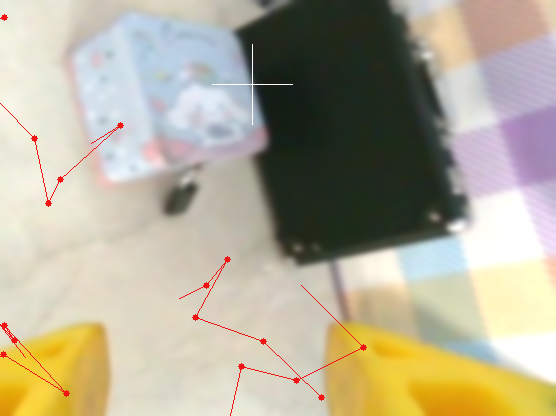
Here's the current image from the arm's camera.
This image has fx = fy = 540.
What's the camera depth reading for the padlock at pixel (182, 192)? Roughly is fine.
About 494 millimetres

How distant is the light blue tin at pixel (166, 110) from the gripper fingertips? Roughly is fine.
About 345 millimetres

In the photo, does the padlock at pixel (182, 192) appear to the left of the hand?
Yes

